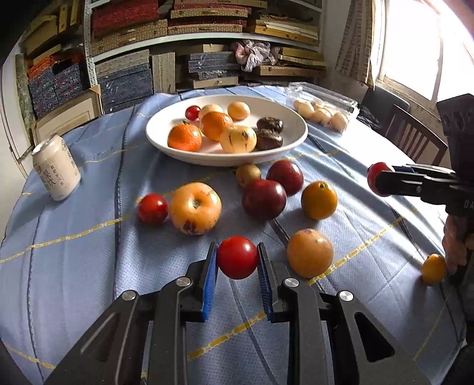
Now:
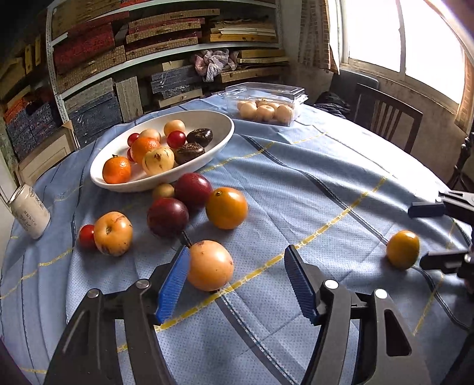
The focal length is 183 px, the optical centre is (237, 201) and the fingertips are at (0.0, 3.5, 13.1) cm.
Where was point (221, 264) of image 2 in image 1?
[330, 252]
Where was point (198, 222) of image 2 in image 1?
[286, 210]
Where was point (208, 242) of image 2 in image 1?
[314, 231]
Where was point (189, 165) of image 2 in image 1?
[277, 151]
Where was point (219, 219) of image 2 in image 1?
[313, 210]
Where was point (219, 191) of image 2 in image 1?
[322, 184]
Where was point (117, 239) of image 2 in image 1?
[208, 216]
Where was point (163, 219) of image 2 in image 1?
[265, 201]
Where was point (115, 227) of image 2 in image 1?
[206, 201]
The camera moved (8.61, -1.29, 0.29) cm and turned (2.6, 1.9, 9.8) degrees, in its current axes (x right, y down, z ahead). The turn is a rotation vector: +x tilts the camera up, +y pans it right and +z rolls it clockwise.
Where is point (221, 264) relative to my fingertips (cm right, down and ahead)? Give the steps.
In image 1: (330, 252)
Lens distortion: too large to triangulate
Estimated depth ~ 12.5 cm
Right of the camera ~ -1.2 cm
Down from the camera ~ 4.5 cm
From the fingertips = (right, down, depth) - fingertips = (-1.2, 4.5, 12.5) - (0.0, 3.5, 13.1) = (-1.2, 1.0, -0.6) cm
Would the fingertips close on that exact spot? yes
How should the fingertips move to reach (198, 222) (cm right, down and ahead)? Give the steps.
In image 1: (286, 210)
Lens distortion: small
Corrected for the turn = (286, 210) rotated by (-2.6, -1.9, -9.8) degrees = (281, 210)
Shift in x = 281 - 198 = 83 px
Pixels from centre = 281 - 237 = 44 px
Depth = (focal length * move right - pixels from centre * move ahead) / shift = (183 * 8.61 - 44 * 0.29) / 83 = (1575.63 - 12.76) / 83 = 1562.87 / 83 = 18.8 cm
Right of the camera = (x - centre x) * depth / focal length = (198 - 237) * 18.8 / 183 = -4.0 cm
Down from the camera = (y - centre y) * depth / focal length = (222 - 201) * 18.8 / 183 = 2.2 cm
From the fingertips = (right, down, depth) - fingertips = (-4.0, 2.2, 18.8) - (0.0, 3.5, 13.1) = (-4.0, -1.3, 5.7) cm
Would the fingertips close on that exact spot? no
